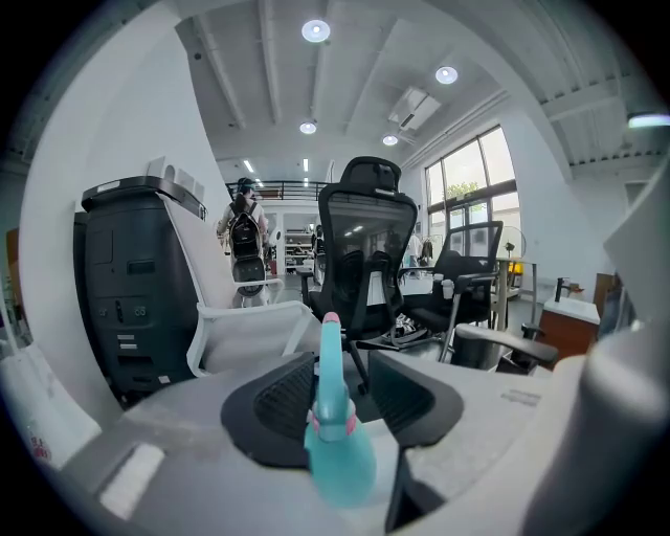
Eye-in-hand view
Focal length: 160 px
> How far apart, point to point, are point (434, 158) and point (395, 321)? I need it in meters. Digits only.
5.840
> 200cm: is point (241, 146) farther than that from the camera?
Yes
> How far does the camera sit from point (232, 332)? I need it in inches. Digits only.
16.9
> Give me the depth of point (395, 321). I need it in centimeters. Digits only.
73.5
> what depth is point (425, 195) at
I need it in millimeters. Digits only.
4763
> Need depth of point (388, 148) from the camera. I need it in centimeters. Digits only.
496.5
